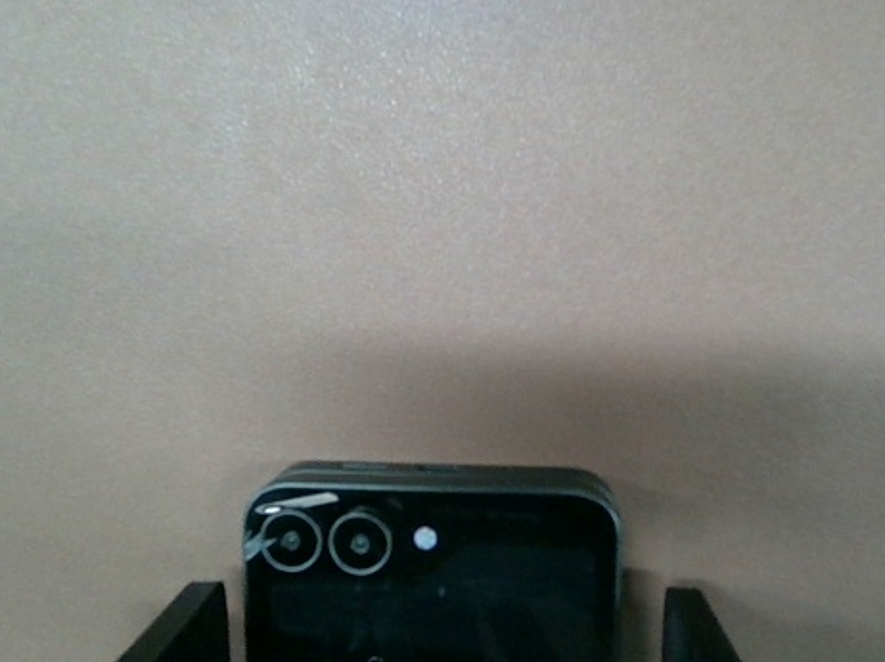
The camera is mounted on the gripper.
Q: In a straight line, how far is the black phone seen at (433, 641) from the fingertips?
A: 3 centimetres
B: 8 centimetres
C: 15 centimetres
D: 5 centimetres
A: A
